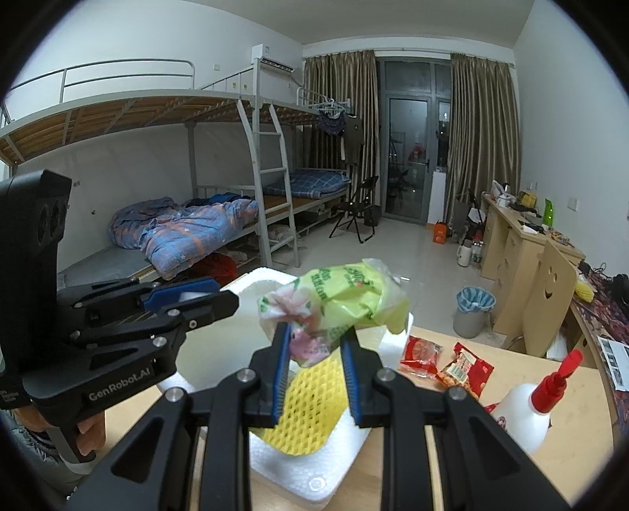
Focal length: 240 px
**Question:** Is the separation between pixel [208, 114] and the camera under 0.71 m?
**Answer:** no

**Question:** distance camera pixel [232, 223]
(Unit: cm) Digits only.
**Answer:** 147.0

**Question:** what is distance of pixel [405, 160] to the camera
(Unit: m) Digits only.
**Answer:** 3.166

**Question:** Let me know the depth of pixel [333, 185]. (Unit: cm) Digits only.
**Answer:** 309.9

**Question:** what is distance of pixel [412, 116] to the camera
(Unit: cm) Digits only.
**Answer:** 280.3

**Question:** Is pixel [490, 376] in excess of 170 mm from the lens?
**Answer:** yes

